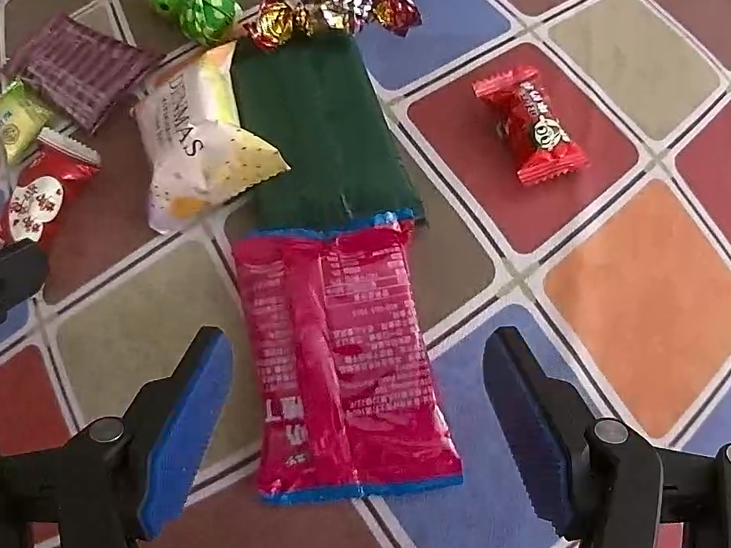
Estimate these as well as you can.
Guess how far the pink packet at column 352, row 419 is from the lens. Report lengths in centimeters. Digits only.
11.7
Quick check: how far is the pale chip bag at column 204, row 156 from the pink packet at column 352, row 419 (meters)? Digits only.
0.086
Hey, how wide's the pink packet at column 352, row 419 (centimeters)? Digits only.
4.5
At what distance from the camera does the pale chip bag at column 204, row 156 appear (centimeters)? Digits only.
14.0
